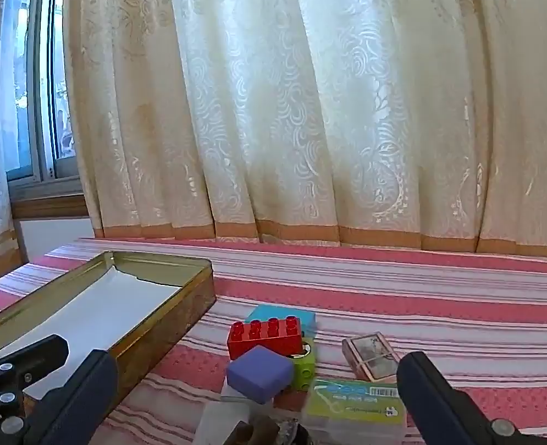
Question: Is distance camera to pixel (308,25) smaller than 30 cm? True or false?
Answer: false

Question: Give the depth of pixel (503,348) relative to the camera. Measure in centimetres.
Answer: 28.2 cm

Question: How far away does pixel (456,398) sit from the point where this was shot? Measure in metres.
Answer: 0.070 m

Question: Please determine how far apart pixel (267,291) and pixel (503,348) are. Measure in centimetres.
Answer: 31.1 cm

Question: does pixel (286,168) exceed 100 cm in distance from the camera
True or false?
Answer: false

